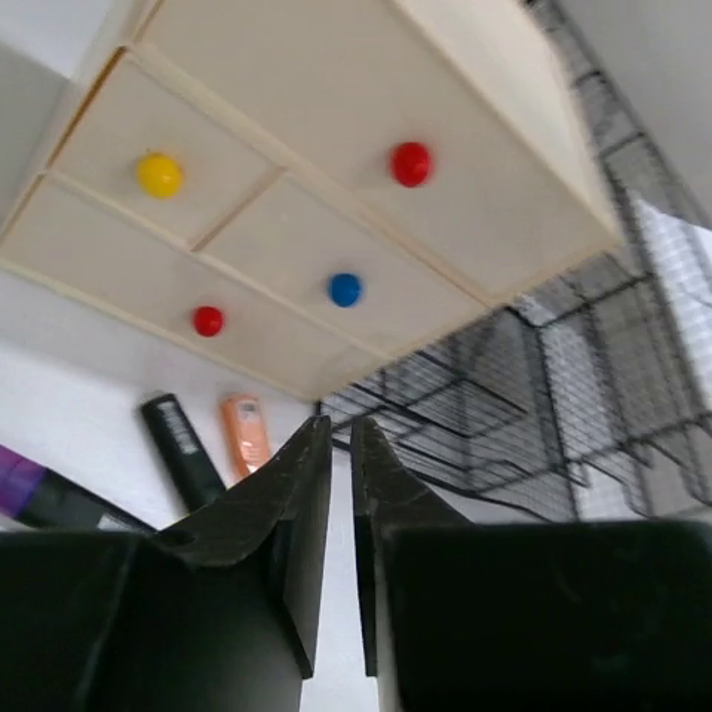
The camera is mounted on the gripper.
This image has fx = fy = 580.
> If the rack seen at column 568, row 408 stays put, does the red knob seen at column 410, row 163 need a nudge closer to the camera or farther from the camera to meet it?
farther
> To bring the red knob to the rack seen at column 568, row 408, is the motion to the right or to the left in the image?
right
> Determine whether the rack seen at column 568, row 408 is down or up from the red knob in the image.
down
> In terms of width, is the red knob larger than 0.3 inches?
yes
